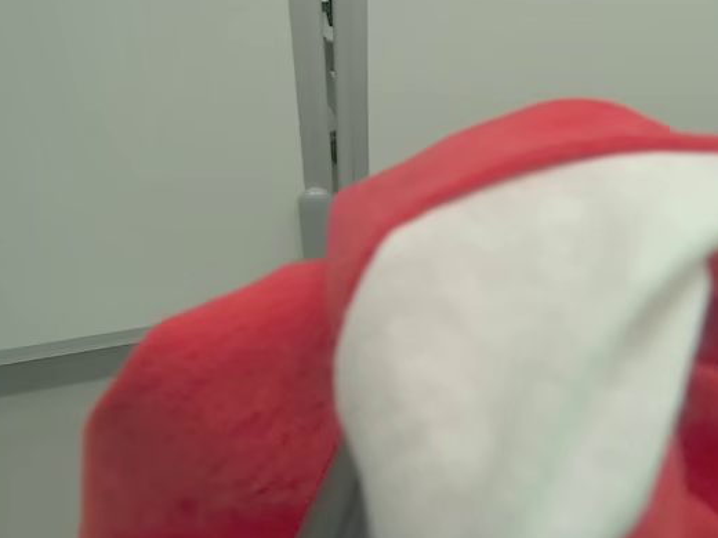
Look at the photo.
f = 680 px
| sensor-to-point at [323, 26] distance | 67.8 centimetres |
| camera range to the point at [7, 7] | 61.5 centimetres |
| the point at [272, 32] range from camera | 67.1 centimetres |
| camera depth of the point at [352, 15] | 67.5 centimetres |
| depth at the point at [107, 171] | 71.1 centimetres |
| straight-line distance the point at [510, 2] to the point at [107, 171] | 45.3 centimetres |
